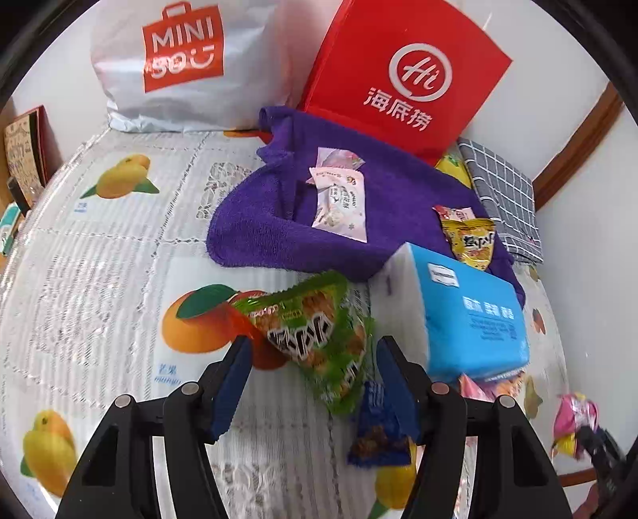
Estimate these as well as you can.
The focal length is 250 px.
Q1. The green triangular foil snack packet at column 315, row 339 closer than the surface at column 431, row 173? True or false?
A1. true

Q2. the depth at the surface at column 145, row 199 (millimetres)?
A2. 162 millimetres

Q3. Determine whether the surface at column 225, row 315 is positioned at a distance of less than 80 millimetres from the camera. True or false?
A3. false

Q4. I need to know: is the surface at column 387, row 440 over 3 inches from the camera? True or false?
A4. true

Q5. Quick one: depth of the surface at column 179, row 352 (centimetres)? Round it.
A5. 12 centimetres

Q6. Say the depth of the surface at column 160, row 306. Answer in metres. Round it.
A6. 0.13 metres

